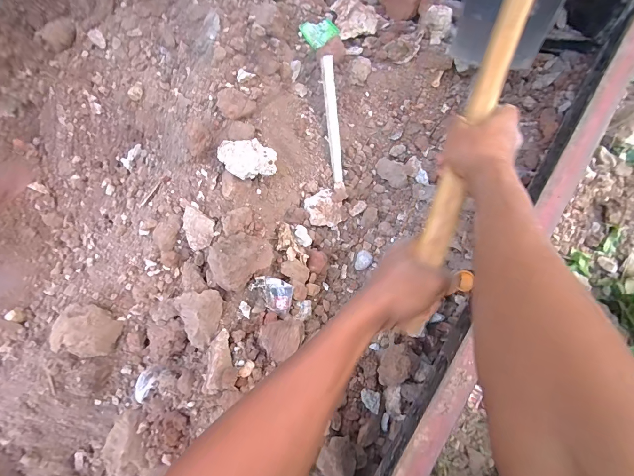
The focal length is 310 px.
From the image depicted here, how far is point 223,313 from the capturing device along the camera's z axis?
582 millimetres

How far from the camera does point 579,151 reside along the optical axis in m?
0.465

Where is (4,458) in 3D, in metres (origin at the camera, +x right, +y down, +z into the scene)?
(-0.612, 0.432, 0.609)

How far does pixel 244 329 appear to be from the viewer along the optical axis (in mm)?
578

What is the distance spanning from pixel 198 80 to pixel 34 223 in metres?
0.650

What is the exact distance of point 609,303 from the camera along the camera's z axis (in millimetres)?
1256

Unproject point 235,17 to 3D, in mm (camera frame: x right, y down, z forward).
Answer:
(-163, -442, 623)

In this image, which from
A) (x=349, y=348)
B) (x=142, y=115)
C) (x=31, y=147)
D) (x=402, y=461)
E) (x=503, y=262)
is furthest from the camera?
(x=31, y=147)

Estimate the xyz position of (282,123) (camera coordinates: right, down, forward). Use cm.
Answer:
(-7.4, -24.6, 66.7)

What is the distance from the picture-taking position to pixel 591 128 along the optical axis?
1.536 ft

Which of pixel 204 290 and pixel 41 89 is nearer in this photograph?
pixel 204 290

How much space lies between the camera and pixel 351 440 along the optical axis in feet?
1.751

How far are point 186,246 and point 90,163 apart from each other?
1.361 feet

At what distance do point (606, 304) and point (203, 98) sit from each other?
5.395 feet

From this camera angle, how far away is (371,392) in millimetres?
557

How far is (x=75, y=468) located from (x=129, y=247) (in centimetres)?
47.4

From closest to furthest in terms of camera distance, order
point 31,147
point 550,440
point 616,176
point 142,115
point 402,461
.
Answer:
1. point 550,440
2. point 402,461
3. point 142,115
4. point 31,147
5. point 616,176

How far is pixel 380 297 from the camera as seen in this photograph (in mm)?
299

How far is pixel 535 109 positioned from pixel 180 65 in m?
0.803

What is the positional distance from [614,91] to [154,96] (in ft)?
2.743

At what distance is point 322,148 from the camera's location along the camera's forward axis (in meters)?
0.728

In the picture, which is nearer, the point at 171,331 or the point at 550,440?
the point at 550,440

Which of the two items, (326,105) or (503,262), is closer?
(503,262)
